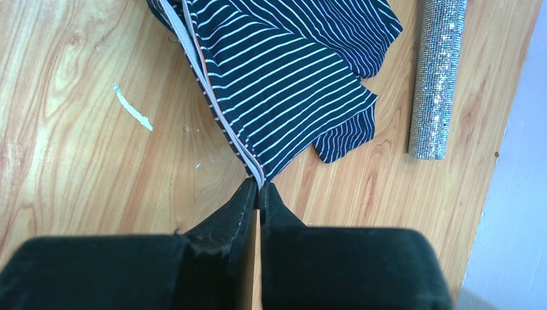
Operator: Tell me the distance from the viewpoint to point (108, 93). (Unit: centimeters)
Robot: Approx. 16.0 centimeters.
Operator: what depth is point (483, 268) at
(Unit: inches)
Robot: Approx. 19.0 inches.
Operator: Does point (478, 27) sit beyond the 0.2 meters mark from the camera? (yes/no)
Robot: Yes.
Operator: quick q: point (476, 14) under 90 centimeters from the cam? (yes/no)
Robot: Yes.
